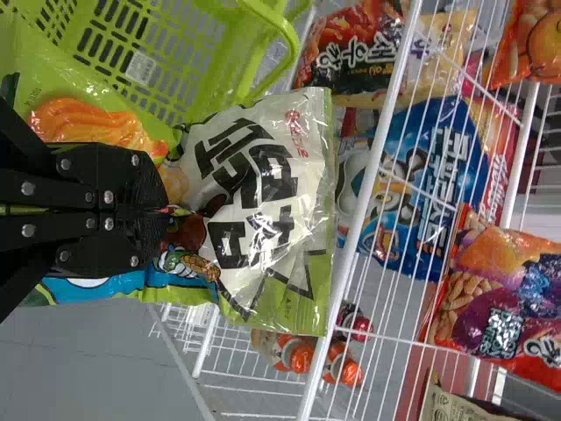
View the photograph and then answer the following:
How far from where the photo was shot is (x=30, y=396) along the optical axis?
2.925 feet

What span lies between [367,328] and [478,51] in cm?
49.1

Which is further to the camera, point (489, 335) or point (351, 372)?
point (351, 372)

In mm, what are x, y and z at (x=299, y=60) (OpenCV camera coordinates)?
(26, -257, 600)

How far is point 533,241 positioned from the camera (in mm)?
363

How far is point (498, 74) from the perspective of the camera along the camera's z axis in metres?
0.436

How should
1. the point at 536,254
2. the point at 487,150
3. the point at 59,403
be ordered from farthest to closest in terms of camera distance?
the point at 59,403 → the point at 487,150 → the point at 536,254

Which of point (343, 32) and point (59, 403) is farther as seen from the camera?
point (59, 403)

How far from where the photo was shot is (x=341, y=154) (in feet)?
1.941

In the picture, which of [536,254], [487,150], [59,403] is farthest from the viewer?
[59,403]

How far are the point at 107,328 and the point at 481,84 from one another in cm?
105.5

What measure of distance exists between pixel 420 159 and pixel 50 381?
1.061 m

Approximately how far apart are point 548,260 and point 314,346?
300 mm

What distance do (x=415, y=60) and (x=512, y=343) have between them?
41.1cm

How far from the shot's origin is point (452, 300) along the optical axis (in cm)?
38.6

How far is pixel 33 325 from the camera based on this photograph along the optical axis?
2.928ft

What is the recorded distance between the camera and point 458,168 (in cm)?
47.3

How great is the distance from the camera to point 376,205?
53.2cm

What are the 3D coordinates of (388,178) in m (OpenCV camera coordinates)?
(0.159, -0.046, 0.528)

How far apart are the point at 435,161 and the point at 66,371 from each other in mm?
1049

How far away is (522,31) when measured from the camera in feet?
1.380

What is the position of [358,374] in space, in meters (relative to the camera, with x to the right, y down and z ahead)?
(0.111, 0.251, 0.520)
